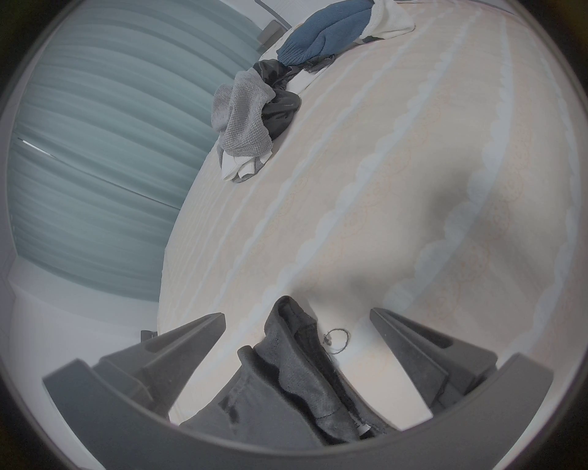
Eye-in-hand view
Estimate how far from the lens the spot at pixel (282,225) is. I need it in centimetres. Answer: Estimated at 16.5 cm.
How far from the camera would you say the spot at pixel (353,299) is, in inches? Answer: The depth is 3.8 in.
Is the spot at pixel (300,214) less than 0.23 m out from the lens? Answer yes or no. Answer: Yes.
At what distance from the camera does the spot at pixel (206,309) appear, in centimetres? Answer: I'd say 24.3 cm.
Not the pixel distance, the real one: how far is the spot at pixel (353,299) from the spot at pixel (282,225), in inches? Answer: approx 3.9 in
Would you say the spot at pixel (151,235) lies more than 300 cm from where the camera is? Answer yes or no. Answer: No.
